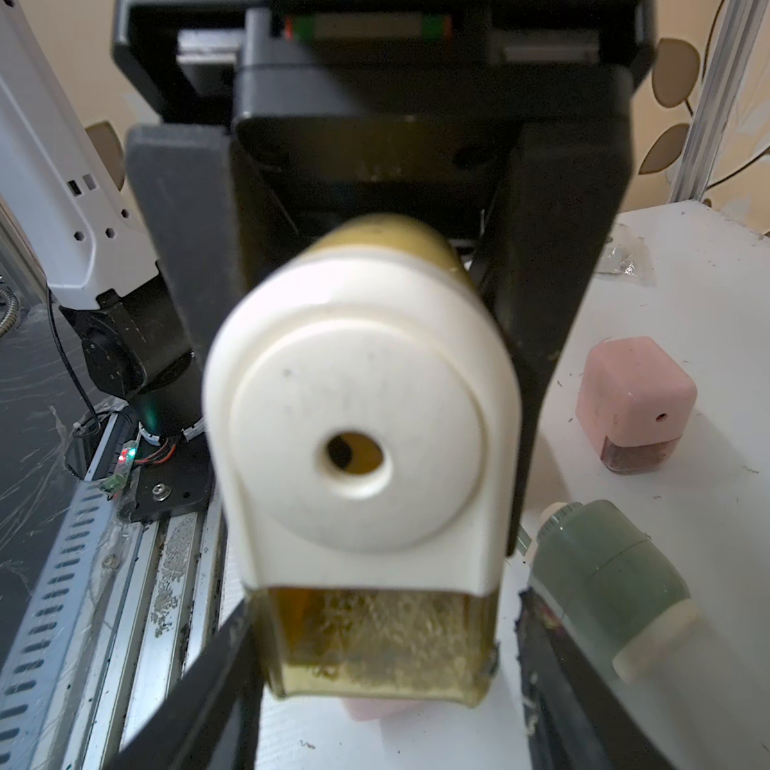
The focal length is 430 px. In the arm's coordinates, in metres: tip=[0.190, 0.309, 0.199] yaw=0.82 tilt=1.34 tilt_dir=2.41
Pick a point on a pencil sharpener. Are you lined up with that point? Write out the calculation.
Pencil sharpener: pixel (360, 427)
Going straight down, the gripper lands at: (396, 624)
Error right in the picture ≈ 0.001 m
Error up in the picture ≈ -0.002 m
Picture right, in the arm's axes = (cos(yaw), sin(yaw)) = (cos(0.82), sin(0.82)) = (0.682, 0.731)
Picture up, in the arm's axes = (-sin(yaw), cos(yaw)) = (-0.731, 0.682)
Move = error right × picture right + error up × picture up = 0.001 × (0.682, 0.731) + (-0.002) × (-0.731, 0.682) = (0.002, -0.001) m
Goal = tip + move = (0.190, 0.309) + (0.002, -0.001) = (0.192, 0.308) m
Length of the move = √(0.002² + (-0.001)²) = 0.002 m
Lined up (within 0.02 m)? 0.002 < 0.02, so yes
